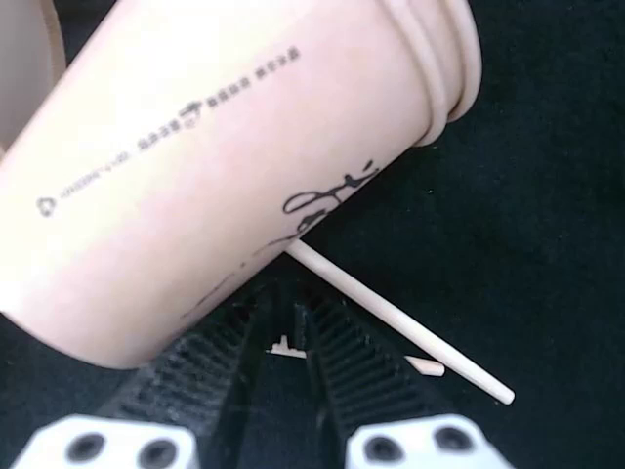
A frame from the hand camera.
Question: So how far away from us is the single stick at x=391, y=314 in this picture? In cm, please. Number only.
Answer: 13.4

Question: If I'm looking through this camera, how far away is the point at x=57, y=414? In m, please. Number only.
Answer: 0.135

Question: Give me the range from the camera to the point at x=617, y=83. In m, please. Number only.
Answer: 0.138

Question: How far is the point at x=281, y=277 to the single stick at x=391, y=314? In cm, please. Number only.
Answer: 3.5

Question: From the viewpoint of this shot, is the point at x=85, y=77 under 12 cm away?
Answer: yes

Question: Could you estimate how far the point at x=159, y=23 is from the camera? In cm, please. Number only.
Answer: 8.7

